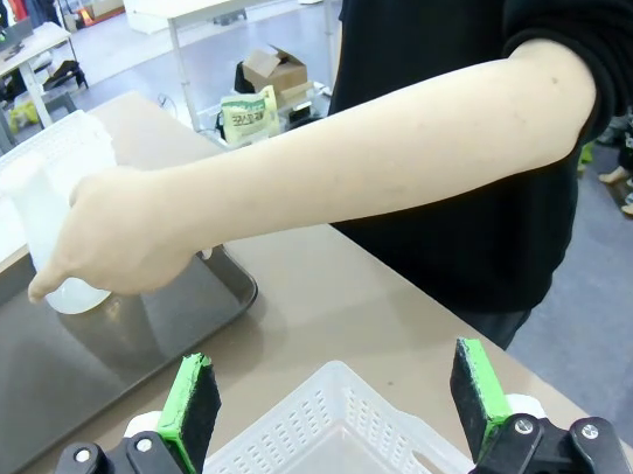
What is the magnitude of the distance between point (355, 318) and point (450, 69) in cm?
24.4

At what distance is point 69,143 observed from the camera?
0.676 m

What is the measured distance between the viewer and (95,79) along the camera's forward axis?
136.37 inches

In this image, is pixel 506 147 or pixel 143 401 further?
pixel 143 401

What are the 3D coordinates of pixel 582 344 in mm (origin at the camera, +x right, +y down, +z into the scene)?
(926, 366, 1236)

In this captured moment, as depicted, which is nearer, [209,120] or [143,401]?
[143,401]

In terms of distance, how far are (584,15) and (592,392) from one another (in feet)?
4.281

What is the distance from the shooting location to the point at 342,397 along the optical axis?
11.34 inches

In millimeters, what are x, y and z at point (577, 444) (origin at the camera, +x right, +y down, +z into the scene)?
(60, 47, 75)

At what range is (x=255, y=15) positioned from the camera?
177.14 inches

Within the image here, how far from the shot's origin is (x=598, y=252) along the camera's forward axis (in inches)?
60.20

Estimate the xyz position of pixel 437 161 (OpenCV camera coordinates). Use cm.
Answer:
(7.3, -4.6, 24.8)

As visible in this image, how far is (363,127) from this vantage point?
0.246 meters

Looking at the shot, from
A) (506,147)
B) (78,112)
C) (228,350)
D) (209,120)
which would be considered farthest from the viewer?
(209,120)

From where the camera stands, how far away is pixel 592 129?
0.276 m

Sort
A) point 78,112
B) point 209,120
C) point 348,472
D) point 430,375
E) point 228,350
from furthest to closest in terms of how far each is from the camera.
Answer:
point 209,120
point 78,112
point 228,350
point 430,375
point 348,472

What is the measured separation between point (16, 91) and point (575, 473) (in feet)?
14.874

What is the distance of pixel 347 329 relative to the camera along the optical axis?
0.381 meters

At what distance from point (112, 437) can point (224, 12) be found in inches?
71.73

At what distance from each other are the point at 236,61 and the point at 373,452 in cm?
354.8

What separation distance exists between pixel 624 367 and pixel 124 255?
1.550m

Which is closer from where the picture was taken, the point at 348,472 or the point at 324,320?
the point at 348,472

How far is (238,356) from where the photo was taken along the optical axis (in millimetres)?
371
